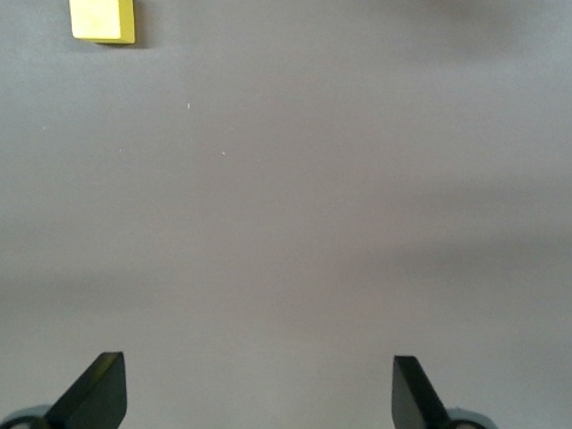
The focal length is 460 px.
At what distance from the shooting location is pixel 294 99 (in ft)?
1.721

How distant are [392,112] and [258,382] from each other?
1.301 ft

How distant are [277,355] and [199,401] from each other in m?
0.129

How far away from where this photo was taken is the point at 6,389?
2.064 ft

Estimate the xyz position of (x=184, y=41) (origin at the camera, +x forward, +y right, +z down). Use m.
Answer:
(0.508, -0.115, -0.195)

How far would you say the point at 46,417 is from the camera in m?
0.114

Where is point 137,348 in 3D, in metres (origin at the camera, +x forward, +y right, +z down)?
(0.612, -0.198, 0.178)

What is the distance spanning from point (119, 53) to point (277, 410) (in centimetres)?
50.4

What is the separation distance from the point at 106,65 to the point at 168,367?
39.3cm

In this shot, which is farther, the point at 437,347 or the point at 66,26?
the point at 437,347

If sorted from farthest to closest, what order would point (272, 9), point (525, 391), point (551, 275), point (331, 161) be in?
point (525, 391)
point (551, 275)
point (331, 161)
point (272, 9)

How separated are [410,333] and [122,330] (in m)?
0.379

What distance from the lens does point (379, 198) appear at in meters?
0.555

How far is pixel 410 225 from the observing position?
56.5cm

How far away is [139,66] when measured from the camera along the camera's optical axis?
1.691ft

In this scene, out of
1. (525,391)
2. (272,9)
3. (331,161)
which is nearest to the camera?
(272,9)

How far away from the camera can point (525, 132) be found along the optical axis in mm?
533

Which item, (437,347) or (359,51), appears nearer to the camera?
(359,51)

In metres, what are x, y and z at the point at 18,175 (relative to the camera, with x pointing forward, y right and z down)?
(0.550, -0.323, -0.047)

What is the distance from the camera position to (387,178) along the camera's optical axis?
549mm

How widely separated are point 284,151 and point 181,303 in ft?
0.783

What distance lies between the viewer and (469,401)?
2.078 feet

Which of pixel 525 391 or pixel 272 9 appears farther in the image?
pixel 525 391
